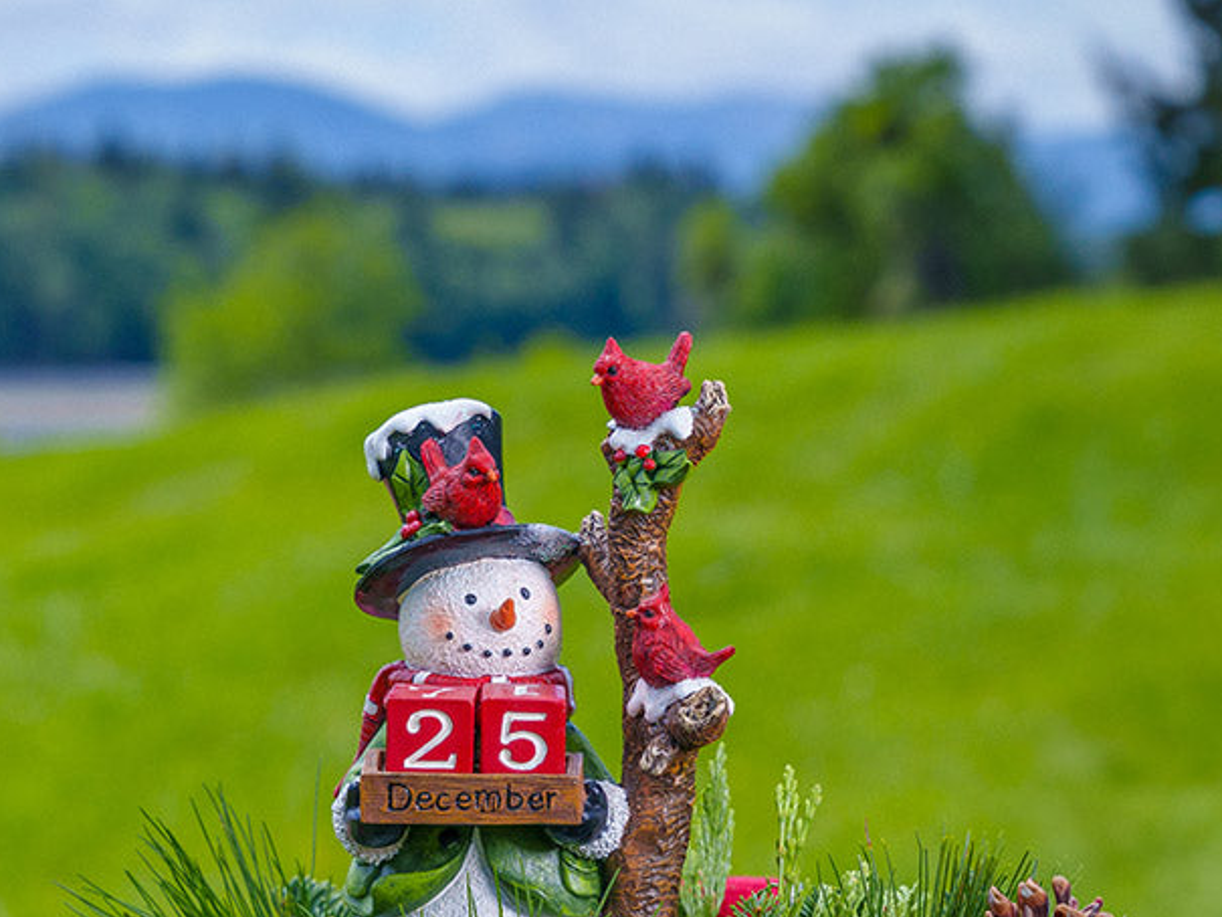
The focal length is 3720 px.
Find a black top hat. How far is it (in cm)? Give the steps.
Pixel: (447, 501)
Opposite edges: (435, 404), (455, 562)
Span in the image = √((455 - 435)² + (562 - 404)²) = 159 px
Actual span ≈ 5.7 cm
Distance = focal length × actual span / span in the image = 3720 × 5.7 / 159 = 133.4 cm
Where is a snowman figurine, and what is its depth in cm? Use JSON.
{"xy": [463, 639], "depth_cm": 133.6}
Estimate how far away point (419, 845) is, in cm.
132.9
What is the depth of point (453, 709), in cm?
130.8
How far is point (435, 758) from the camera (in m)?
1.31
